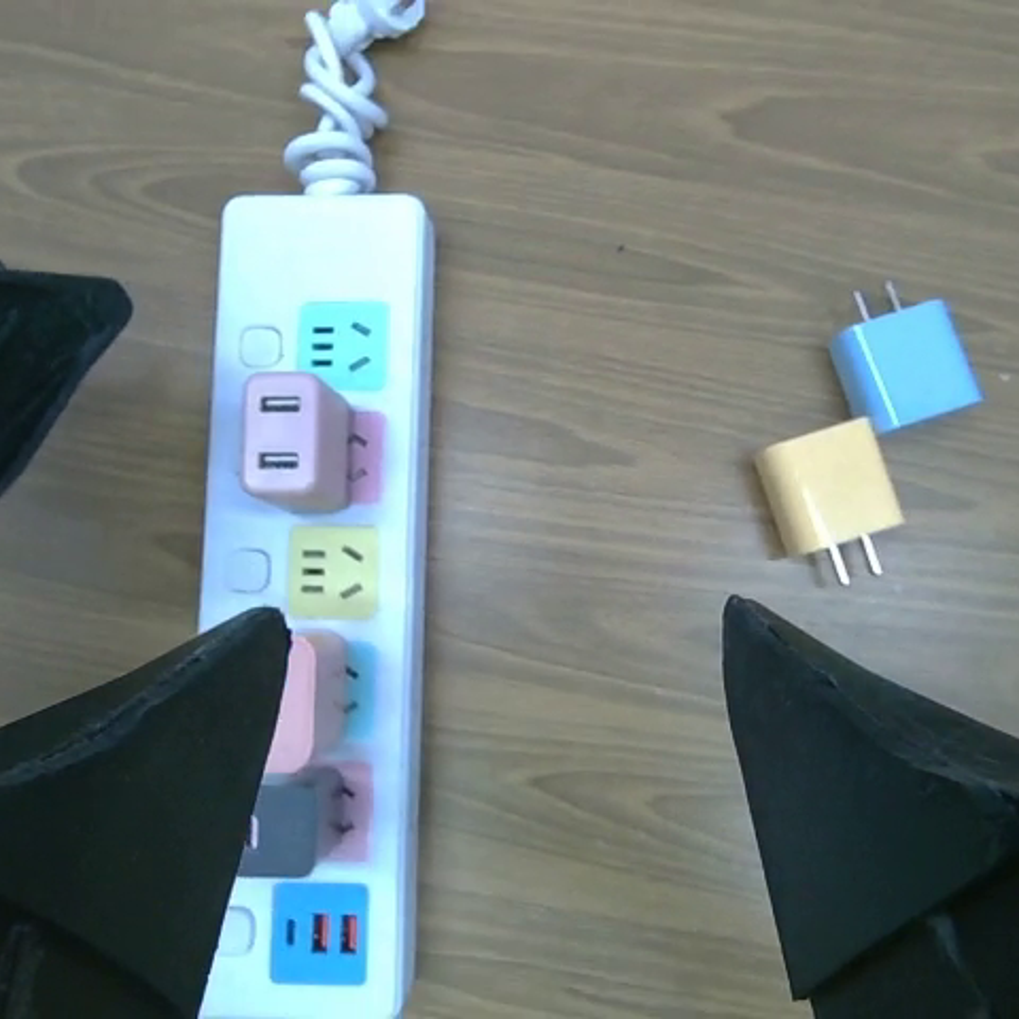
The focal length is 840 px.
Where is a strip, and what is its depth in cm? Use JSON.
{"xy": [389, 425], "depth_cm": 30.8}
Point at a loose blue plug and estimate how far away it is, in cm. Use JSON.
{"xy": [905, 364], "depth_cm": 30.8}
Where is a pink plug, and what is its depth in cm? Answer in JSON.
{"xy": [294, 442], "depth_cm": 26.6}
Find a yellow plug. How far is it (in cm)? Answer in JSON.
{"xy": [828, 493], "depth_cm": 30.4}
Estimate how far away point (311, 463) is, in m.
0.268
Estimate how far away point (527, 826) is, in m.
0.319
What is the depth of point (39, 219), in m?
0.351
